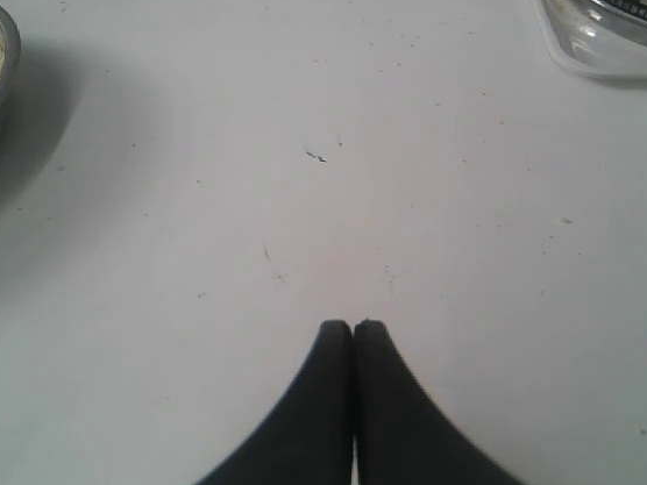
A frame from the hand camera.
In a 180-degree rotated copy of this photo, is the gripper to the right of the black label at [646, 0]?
yes
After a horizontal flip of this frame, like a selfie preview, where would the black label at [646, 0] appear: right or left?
left
